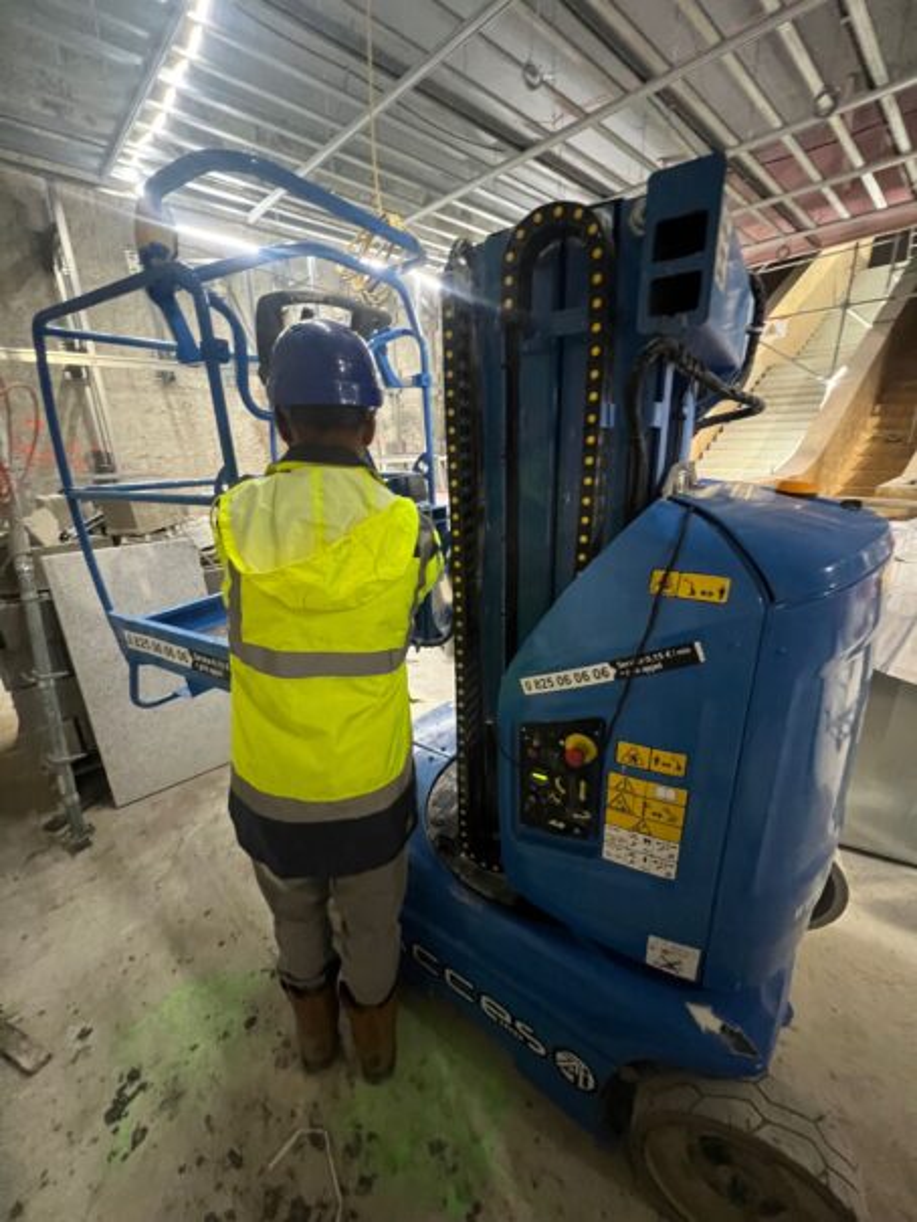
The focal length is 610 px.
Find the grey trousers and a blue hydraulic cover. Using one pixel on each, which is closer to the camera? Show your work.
Grey trousers: pixel (342, 934), depth ≈ 156.3 cm
Blue hydraulic cover: pixel (693, 730), depth ≈ 111.0 cm
Depths: 111.0 < 156.3
Closer: blue hydraulic cover
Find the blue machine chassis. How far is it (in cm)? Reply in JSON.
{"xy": [564, 980], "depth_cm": 139.2}
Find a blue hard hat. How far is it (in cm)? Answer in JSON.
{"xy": [322, 368], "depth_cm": 131.2}
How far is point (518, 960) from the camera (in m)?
1.476
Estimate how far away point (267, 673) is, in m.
1.291
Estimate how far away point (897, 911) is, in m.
2.276
